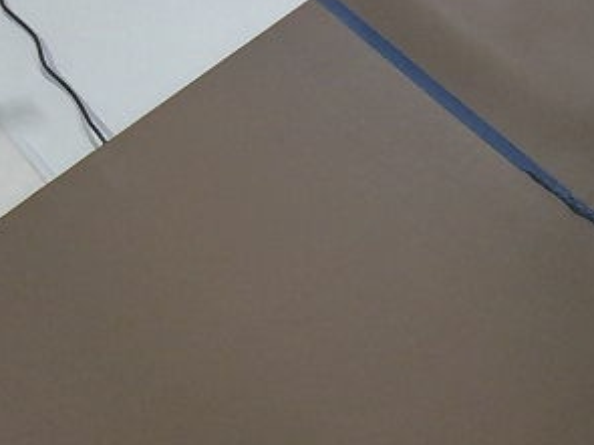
If you measured from the camera, how much farther would the spot at <317, 174> be than the spot at <480, 427>? No need to be exact. Say it as you would aloud.
Answer: Ten centimetres
